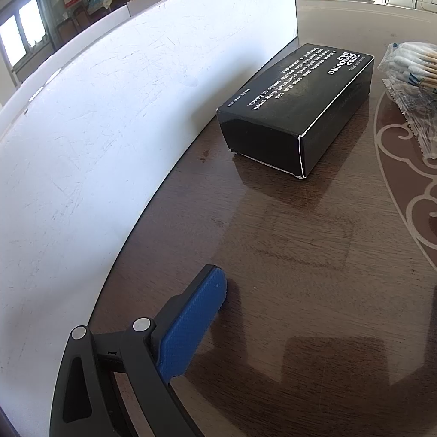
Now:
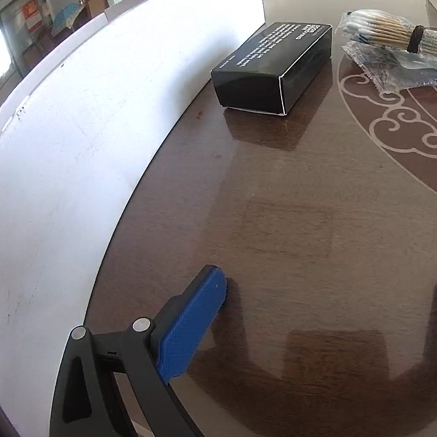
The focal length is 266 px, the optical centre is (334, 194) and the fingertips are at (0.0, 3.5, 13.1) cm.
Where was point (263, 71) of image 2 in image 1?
[279, 123]
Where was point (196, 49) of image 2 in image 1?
[208, 70]
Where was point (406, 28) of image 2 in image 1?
out of view
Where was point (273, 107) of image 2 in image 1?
[291, 167]
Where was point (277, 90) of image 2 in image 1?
[297, 152]
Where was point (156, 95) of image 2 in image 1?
[154, 128]
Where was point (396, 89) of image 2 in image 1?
out of view
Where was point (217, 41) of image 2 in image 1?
[236, 58]
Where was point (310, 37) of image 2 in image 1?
[346, 73]
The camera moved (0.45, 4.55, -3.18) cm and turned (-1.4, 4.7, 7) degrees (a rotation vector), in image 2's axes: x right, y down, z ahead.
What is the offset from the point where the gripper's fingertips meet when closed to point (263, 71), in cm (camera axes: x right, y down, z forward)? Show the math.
Same point in image 1: (279, 123)
Lens distortion: too large to triangulate
Depth ~ 15.7 cm
Right of the camera ~ -4.7 cm
Down from the camera ~ -8.1 cm
From the fingertips = (right, down, depth) - fingertips = (-4.7, -8.1, 15.7) - (0.0, 3.5, 13.1) = (-4.7, -11.6, 2.6) cm
Would the fingertips close on that exact spot? no
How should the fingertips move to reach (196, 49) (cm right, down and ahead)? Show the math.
Same point in image 1: (208, 70)
Lens distortion: too large to triangulate
Depth ~ 18.4 cm
Right of the camera ~ -12.0 cm
Down from the camera ~ -12.6 cm
From the fingertips = (right, down, depth) - fingertips = (-12.0, -12.6, 18.4) - (0.0, 3.5, 13.1) = (-12.0, -16.1, 5.3) cm
Would the fingertips close on that exact spot? no
